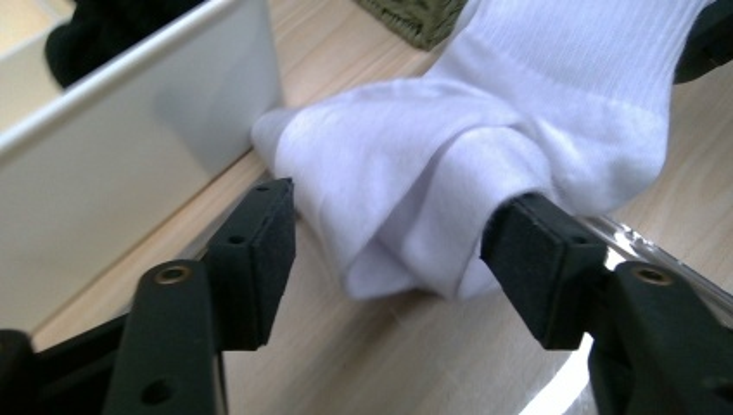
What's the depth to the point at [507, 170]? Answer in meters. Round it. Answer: 0.09 m
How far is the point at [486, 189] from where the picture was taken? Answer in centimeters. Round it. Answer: 9 cm
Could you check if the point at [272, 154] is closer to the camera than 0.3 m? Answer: Yes
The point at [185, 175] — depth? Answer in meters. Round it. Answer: 0.14 m
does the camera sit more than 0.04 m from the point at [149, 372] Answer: Yes
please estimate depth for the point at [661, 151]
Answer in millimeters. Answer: 118 mm
